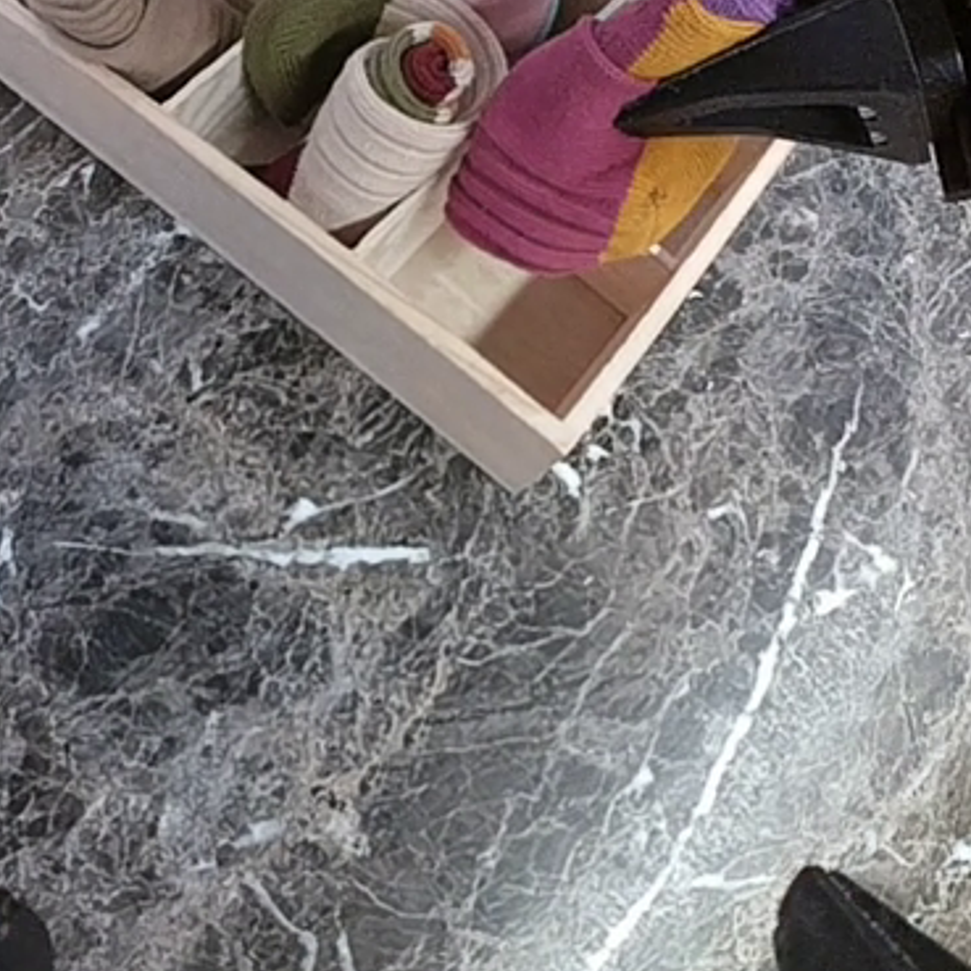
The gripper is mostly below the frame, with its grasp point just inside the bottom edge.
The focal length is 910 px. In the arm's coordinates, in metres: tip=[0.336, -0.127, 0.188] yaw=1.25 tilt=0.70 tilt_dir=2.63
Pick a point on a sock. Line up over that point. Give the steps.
Sock: pixel (556, 193)
Spot straight below the gripper: (322, 800)
Gap right in the image ~ 0.054 m
Gap up in the image ~ 0.153 m
Image right, in the arm's axes = (cos(yaw), sin(yaw)) = (cos(1.25), sin(1.25)) = (0.315, 0.949)
Image up, in the arm's axes = (-sin(yaw), cos(yaw)) = (-0.949, 0.315)
Move = gap right * image right + gap up * image up = 0.054 * (0.315, 0.949) + 0.153 * (-0.949, 0.315) = (-0.128, 0.099) m
New position = tip + move = (0.336, -0.127) + (-0.128, 0.099) = (0.208, -0.028) m
Distance to move = sqrt((-0.128)**2 + 0.099**2) = 0.162 m
Lined up before moving (within 0.02 m)? 0.162 >= 0.02, so no
